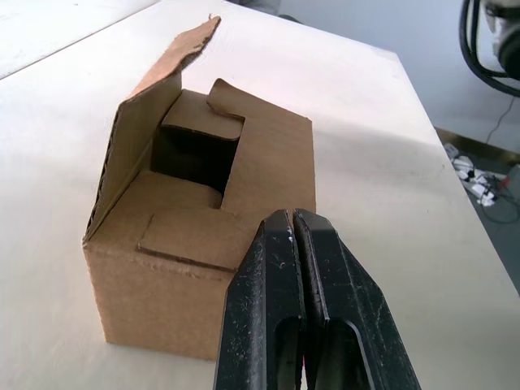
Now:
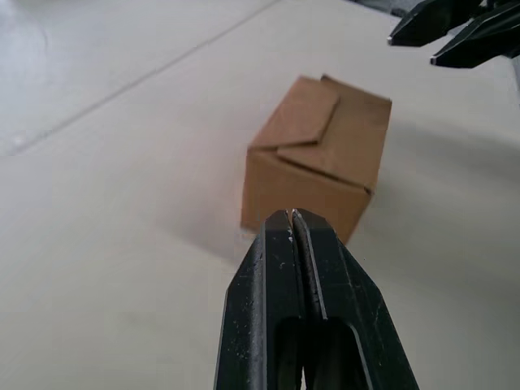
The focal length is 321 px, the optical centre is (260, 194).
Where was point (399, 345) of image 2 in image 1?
on the gripper
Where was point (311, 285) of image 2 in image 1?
on the gripper
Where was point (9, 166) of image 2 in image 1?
out of view
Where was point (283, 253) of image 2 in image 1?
on the gripper
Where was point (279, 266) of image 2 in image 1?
on the gripper
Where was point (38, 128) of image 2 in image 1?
out of view
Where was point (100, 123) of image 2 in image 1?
out of view
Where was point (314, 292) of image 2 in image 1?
on the gripper
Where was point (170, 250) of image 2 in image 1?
out of view
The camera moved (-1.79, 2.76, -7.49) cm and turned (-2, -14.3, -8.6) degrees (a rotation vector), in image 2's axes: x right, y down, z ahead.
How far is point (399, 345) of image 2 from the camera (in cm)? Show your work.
In image 1: it moves with the camera, so can't triangulate
Estimated depth ~ 5.6 cm
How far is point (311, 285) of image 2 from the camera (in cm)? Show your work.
In image 1: it moves with the camera, so can't triangulate
Estimated depth ~ 6.3 cm
